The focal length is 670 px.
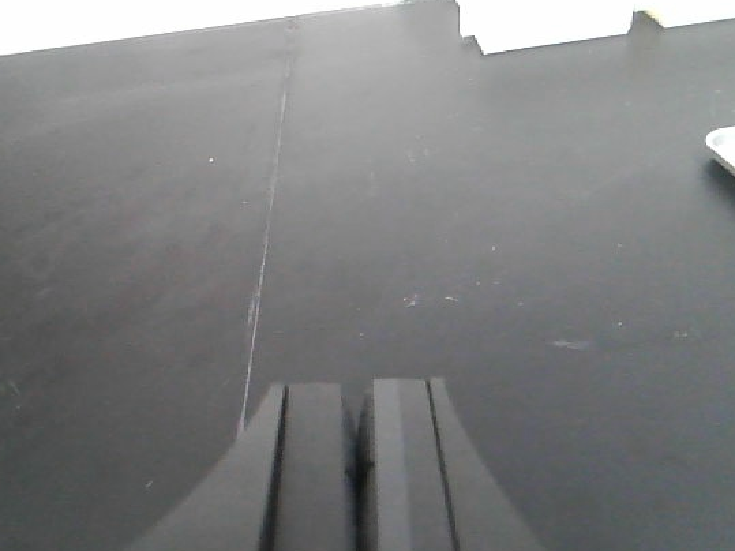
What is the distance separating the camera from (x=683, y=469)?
0.251 metres

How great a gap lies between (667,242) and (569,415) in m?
0.132

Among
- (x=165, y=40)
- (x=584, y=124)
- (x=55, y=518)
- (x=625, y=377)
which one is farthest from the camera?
(x=165, y=40)

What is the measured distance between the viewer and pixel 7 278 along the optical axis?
0.402 meters

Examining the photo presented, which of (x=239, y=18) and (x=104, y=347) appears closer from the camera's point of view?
(x=104, y=347)

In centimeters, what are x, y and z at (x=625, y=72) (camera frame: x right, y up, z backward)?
(20.3, 16.0, -52.9)

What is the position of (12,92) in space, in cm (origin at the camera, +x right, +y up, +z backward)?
(-35.6, 18.5, -66.7)

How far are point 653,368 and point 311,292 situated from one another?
169mm

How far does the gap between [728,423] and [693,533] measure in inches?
2.10

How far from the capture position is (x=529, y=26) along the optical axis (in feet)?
1.911

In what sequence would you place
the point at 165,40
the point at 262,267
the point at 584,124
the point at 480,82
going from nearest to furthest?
1. the point at 262,267
2. the point at 584,124
3. the point at 480,82
4. the point at 165,40

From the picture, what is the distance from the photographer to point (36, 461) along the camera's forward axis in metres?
0.288

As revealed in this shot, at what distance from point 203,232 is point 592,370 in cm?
24.5

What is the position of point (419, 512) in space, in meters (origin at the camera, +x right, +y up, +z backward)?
(0.006, -0.029, -0.082)

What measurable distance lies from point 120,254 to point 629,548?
315mm

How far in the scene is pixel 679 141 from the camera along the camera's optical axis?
435mm

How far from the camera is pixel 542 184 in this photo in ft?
1.361

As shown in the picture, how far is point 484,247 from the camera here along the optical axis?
1.220 feet

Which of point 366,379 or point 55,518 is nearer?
point 55,518

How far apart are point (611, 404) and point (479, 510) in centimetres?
21.7

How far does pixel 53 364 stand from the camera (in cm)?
33.5

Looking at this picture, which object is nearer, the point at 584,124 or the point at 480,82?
the point at 584,124

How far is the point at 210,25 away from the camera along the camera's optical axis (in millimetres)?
771
